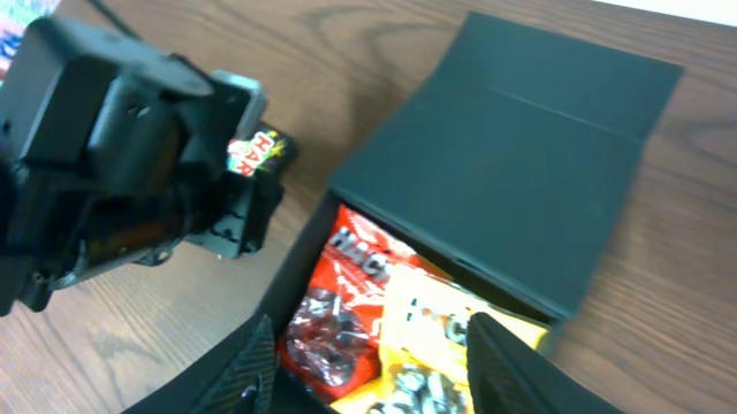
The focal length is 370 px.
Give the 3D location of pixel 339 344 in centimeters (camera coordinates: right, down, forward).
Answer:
(-2.2, 11.8, 31.5)

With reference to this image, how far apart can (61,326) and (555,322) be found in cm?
56.3

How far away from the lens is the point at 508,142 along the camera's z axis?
321 mm

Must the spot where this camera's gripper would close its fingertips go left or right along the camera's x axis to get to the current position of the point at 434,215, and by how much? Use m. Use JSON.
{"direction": "right", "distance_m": 0.052}

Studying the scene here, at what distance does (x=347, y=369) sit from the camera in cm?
30.7

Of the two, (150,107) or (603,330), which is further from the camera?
(603,330)

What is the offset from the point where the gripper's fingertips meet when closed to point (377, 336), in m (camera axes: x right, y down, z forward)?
(0.010, 0.073, 0.211)

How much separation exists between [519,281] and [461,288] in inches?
1.82

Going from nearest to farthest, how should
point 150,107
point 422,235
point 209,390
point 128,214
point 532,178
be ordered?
point 209,390, point 150,107, point 128,214, point 422,235, point 532,178

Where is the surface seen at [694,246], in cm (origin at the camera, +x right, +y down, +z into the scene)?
(25.5, 3.2, 28.5)

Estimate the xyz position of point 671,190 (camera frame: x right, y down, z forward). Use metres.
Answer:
(0.249, -0.012, 0.300)

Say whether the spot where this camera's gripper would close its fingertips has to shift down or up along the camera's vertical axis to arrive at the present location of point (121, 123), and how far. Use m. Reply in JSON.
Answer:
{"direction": "up", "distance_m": 0.072}

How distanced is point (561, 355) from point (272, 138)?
351 millimetres

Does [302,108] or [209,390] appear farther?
[302,108]

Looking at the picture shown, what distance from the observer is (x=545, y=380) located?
6.4 cm

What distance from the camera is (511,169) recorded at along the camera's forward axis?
30.2 centimetres

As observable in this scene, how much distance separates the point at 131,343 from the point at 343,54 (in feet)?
1.364

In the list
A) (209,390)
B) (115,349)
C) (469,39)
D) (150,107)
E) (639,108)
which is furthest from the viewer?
(115,349)

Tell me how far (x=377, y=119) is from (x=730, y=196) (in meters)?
0.305

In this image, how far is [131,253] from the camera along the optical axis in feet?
0.681

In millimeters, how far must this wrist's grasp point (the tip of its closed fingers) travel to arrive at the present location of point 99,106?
153

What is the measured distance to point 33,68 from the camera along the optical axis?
0.491 feet

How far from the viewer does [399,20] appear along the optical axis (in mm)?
424

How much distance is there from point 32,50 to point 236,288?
0.295 metres

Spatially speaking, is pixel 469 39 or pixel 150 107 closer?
pixel 150 107

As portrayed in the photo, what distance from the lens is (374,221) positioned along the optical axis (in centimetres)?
31.7

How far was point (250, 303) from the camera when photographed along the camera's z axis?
39.3 centimetres
